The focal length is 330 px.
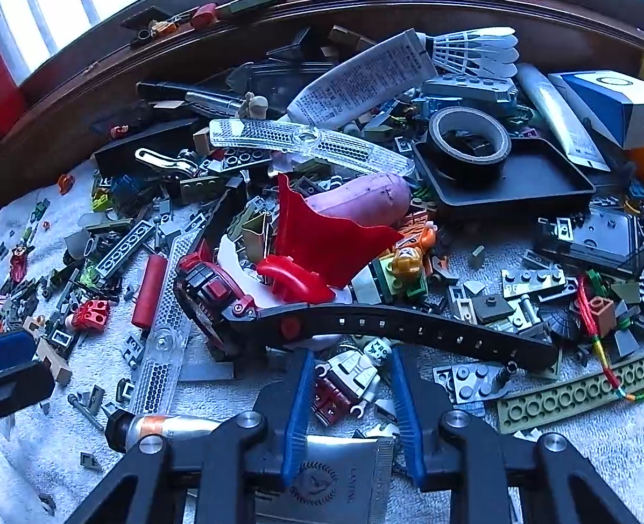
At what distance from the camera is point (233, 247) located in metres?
0.147

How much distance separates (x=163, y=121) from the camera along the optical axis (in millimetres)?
225

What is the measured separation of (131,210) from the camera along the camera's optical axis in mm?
211

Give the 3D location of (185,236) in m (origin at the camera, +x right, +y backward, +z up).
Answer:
(-0.075, -0.170, 0.014)

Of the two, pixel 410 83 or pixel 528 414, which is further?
pixel 410 83

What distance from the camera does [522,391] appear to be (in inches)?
4.11

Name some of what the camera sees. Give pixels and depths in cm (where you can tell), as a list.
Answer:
- shuttlecock (478, 50): 17.5 cm
- blue-white box (622, 105)
- white towel (599, 444): 8.5 cm
- tape roll (469, 139): 16.7 cm
- red scoop (327, 238): 13.1 cm

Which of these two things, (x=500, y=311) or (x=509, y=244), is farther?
(x=509, y=244)

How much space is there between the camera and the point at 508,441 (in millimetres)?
66

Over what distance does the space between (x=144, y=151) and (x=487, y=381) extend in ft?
0.780

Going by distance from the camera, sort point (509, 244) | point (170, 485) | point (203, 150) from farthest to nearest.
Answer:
point (203, 150), point (509, 244), point (170, 485)

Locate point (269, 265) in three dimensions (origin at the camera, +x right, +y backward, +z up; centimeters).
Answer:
(-2.2, -13.8, -0.2)

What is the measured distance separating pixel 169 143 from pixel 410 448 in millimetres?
221

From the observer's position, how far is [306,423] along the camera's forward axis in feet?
0.289

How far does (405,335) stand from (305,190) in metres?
0.092

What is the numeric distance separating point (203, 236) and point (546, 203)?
16.6 centimetres

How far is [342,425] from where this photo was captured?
4.54 inches

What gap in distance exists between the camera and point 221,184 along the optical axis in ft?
0.622
